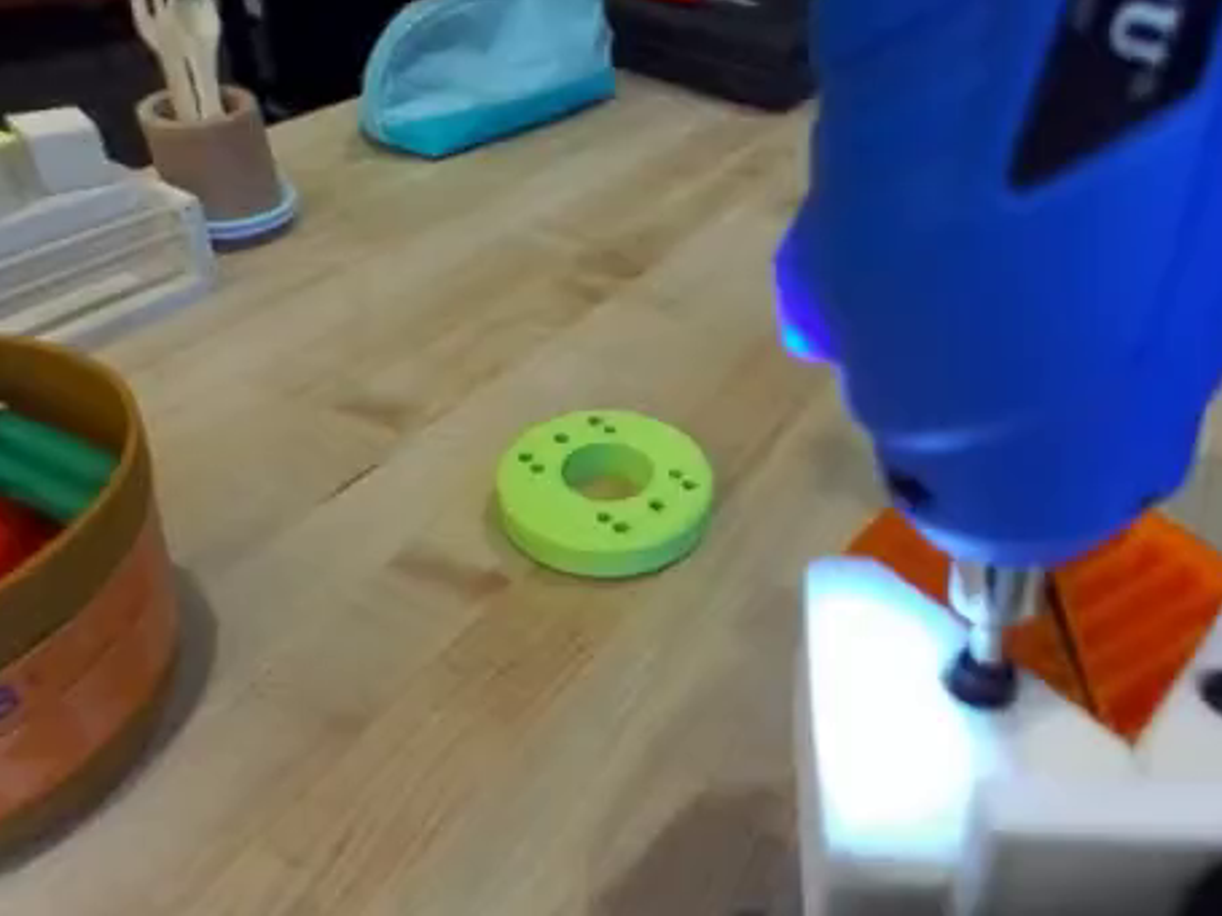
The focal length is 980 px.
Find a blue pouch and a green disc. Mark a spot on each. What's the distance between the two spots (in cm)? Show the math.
Blue pouch: at (487, 65), depth ≈ 68.7 cm
Green disc: at (600, 471), depth ≈ 41.9 cm
Offset in the image plane ≈ 30.3 cm
Depth offset = 68.7 − 41.9 = 26.8 cm
Total distance = √(offset in the image plane² + depth offset²) = √(30.3² + 26.8²) = 40.5 cm
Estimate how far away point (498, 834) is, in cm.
29.5
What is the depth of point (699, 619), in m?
0.371
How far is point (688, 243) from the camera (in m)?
0.616
